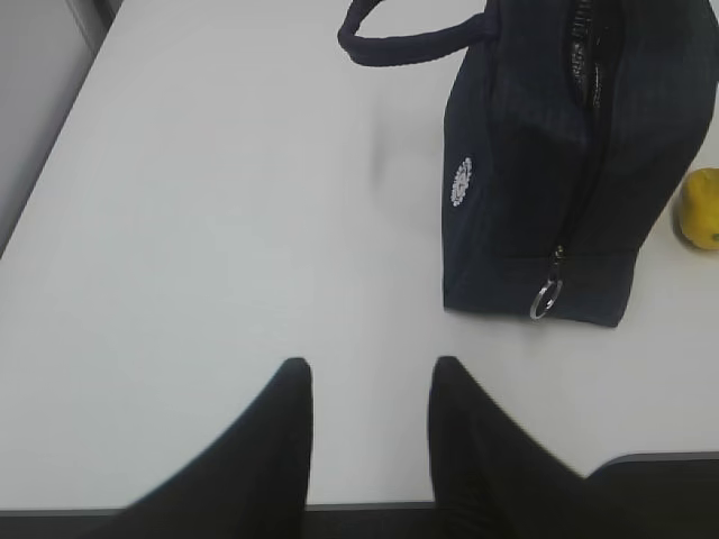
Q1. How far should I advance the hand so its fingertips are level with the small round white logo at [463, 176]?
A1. ~292 mm.

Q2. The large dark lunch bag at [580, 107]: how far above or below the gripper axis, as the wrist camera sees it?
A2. Up 42 mm.

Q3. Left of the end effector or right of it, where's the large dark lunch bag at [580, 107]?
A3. Right.

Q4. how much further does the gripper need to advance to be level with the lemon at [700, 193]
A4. ~316 mm.

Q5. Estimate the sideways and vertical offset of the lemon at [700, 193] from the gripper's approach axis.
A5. Right 255 mm, then down 36 mm.

